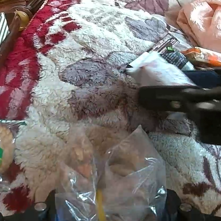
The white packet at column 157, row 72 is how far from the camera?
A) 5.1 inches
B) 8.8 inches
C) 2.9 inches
A

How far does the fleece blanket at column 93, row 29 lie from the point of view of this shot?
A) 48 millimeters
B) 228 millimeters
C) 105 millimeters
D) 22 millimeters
B

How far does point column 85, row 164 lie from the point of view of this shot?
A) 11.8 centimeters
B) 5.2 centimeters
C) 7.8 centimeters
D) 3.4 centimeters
C

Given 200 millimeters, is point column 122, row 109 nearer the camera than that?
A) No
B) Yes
B

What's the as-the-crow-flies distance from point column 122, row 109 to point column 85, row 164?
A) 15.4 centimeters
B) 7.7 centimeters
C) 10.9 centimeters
B

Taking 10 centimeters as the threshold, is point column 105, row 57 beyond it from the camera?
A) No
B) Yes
B

